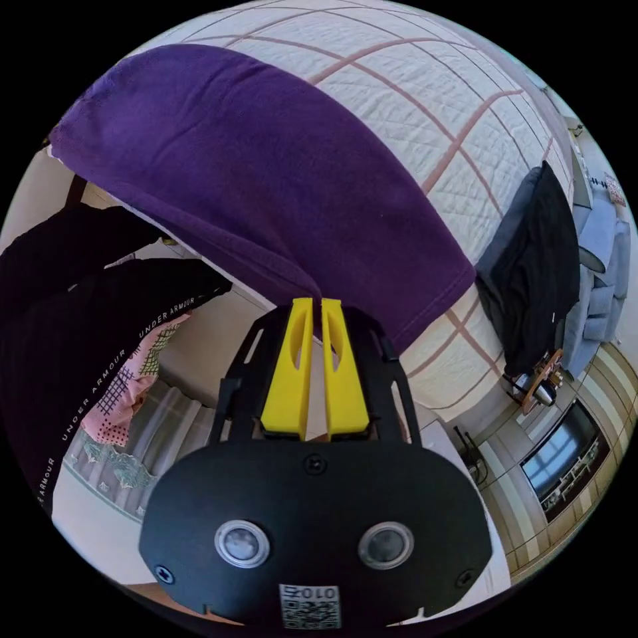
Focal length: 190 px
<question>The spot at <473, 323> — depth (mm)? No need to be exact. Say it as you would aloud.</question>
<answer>two hundred sixty-one millimetres</answer>
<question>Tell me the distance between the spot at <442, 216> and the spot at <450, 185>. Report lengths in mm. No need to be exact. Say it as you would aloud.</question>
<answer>fifty-one millimetres</answer>
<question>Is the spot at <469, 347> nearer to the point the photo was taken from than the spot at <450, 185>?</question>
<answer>no</answer>
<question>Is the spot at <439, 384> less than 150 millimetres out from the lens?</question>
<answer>no</answer>
